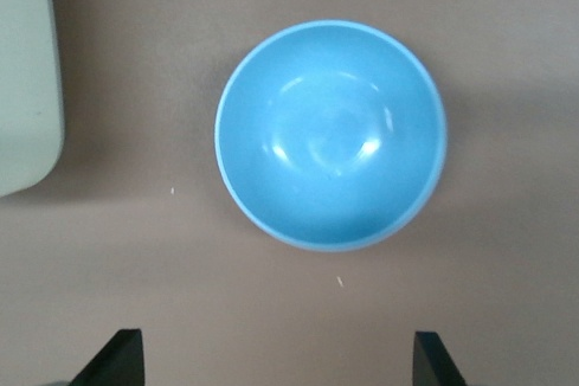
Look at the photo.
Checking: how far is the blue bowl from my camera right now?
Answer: 295 mm
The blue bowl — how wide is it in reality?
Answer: 136 mm
